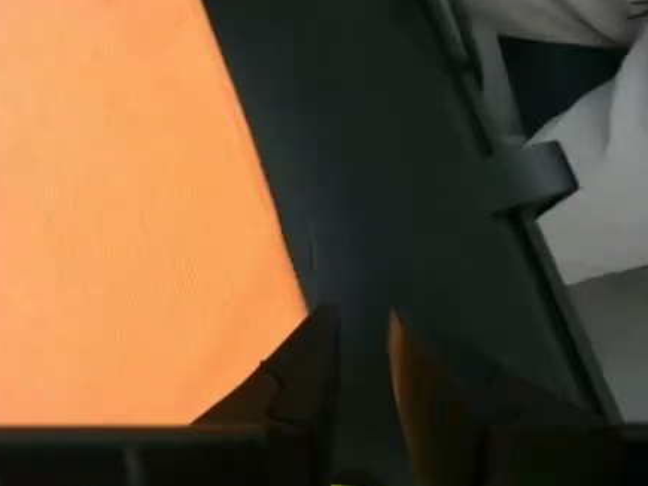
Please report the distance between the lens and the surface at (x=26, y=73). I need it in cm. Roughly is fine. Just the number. 23
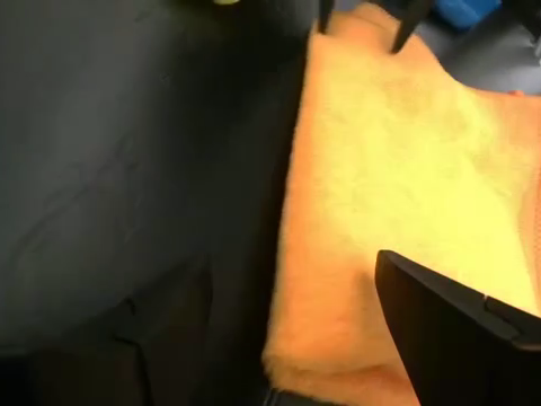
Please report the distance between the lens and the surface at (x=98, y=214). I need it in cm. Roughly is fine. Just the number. 9
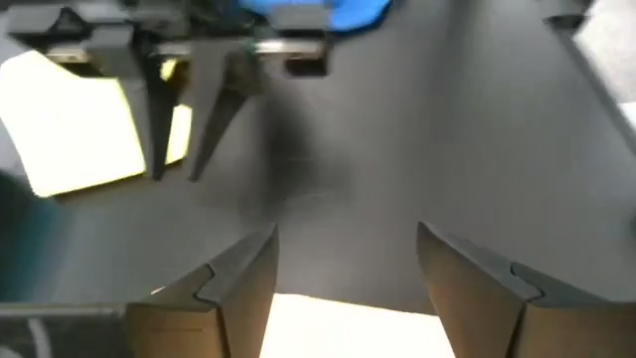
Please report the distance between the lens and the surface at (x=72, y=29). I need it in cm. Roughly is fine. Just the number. 17
